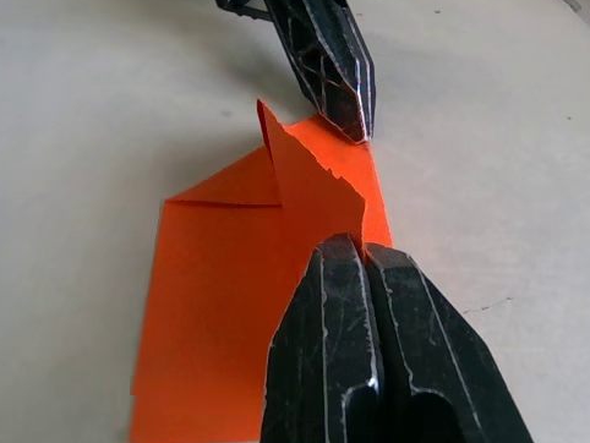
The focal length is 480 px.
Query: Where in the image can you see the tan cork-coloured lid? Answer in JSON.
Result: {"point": null}
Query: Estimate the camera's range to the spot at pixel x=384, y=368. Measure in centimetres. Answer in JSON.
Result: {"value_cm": 6.4}
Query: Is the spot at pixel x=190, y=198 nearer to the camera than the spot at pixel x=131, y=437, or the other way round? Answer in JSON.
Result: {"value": "spot at pixel x=131, y=437"}
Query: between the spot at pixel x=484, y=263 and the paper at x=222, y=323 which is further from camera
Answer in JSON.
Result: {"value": "spot at pixel x=484, y=263"}
